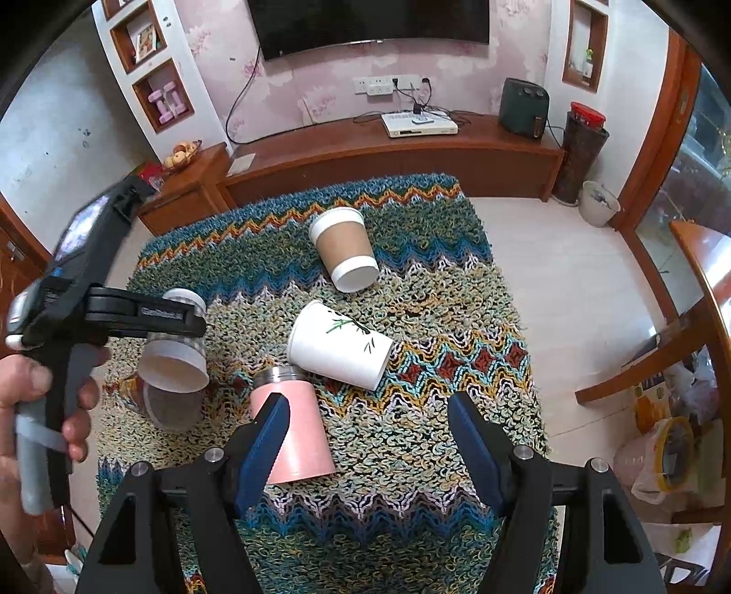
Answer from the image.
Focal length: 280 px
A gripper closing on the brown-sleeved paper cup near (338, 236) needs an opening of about 2.3 in.
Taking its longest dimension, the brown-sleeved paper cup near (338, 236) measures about 4.0 in.
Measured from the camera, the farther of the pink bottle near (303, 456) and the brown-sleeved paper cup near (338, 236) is the brown-sleeved paper cup.
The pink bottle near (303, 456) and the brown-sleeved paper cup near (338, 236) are 9.0 in apart.
